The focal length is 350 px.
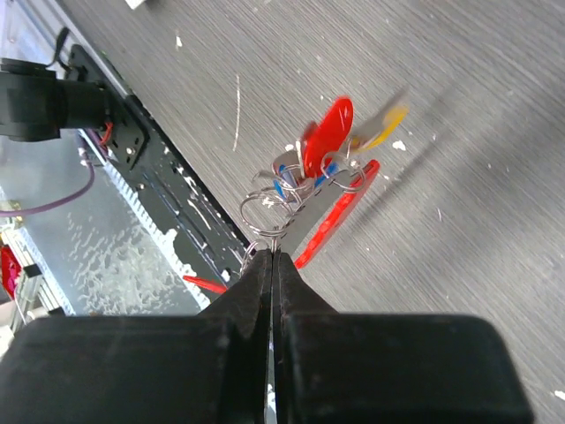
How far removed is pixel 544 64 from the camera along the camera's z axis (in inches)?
8.81

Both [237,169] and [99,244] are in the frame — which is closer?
[237,169]

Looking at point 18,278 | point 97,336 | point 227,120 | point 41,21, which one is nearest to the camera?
point 97,336

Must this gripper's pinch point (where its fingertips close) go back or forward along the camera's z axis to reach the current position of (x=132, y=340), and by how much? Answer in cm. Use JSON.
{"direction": "back", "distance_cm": 11.7}

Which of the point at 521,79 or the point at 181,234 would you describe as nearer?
the point at 521,79

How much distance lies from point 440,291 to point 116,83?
468 millimetres

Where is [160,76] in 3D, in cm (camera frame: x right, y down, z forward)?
(-14.4, -17.1, 42.3)

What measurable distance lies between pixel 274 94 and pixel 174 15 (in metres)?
0.166

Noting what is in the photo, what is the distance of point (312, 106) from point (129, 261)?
15.12 inches

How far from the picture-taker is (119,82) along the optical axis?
1.535 feet

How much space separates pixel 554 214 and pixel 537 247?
0.086ft

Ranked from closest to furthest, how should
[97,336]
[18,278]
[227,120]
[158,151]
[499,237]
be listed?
[97,336], [499,237], [227,120], [158,151], [18,278]

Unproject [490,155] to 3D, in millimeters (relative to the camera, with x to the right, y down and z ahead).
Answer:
(155, -44, 250)

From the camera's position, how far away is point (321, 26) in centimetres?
30.0

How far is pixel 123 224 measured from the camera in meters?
0.528

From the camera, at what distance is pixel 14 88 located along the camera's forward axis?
0.366 metres

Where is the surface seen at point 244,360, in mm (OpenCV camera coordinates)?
(-5, 20, 47)

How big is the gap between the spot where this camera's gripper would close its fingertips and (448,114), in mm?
196

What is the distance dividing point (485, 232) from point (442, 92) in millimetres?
111

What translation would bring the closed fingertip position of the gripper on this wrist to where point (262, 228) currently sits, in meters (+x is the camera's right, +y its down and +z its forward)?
(-0.014, -0.004, 0.231)

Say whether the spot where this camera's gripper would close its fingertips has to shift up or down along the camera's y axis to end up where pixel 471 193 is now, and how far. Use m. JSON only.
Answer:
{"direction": "up", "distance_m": 0.035}

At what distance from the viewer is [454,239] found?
275 millimetres

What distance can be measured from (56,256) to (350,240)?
62.6cm

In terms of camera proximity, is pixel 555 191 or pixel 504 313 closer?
pixel 555 191

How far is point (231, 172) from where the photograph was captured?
0.390m

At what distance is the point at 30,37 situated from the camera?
571mm

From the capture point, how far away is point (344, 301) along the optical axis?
1.125 ft
